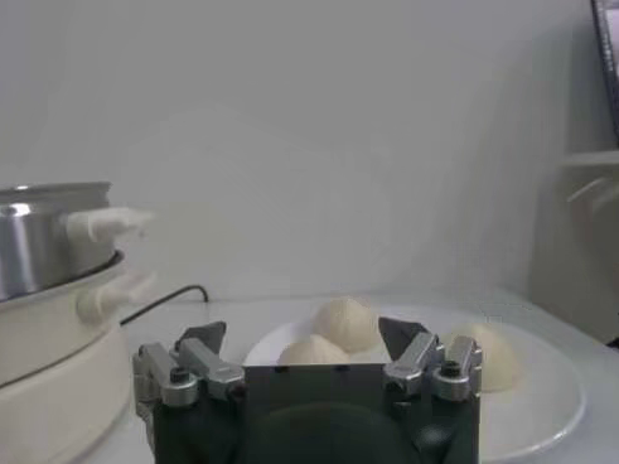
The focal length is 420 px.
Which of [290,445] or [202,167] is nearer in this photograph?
[290,445]

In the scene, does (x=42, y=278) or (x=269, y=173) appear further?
(x=269, y=173)

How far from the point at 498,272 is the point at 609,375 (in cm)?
34.0

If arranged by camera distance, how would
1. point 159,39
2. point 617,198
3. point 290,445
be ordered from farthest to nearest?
1. point 617,198
2. point 159,39
3. point 290,445

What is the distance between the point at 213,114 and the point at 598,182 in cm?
70.1

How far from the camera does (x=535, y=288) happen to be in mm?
786

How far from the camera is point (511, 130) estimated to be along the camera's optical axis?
75.0 cm

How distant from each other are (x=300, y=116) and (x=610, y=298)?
0.68 meters

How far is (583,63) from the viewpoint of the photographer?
2.448 feet

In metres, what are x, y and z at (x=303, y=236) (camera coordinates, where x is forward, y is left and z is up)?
(0.741, 0.012, -0.008)

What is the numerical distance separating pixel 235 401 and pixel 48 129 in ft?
2.37

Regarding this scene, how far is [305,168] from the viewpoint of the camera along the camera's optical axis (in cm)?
72.8

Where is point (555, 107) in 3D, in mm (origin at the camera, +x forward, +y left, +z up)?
(752, -435, 220)

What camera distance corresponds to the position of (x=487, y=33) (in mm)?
727

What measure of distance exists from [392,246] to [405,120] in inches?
8.74

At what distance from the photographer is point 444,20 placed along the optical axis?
2.356 ft

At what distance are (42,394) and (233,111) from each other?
530mm

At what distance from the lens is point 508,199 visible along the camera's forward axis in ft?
2.51

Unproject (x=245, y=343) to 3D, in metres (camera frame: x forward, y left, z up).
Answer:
(0.562, 0.088, -0.152)

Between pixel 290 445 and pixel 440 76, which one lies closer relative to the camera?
pixel 290 445

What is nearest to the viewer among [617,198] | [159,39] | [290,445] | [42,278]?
[290,445]

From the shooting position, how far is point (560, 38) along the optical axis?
2.421ft

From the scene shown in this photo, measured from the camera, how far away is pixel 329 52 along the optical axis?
70.8 cm
